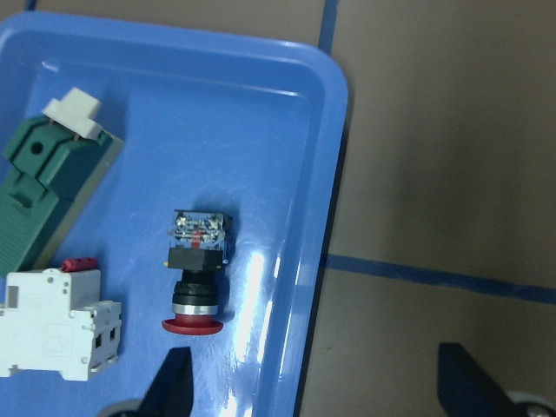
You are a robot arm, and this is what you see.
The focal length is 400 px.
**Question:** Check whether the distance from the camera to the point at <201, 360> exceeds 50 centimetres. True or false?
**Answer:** false

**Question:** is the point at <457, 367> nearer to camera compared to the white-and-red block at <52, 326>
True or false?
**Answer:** true

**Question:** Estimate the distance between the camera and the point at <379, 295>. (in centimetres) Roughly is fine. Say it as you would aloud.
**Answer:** twenty-seven centimetres

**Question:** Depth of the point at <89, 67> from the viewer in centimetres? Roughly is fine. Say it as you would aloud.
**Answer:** thirty-one centimetres

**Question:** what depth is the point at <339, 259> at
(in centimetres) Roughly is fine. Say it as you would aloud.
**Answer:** twenty-seven centimetres

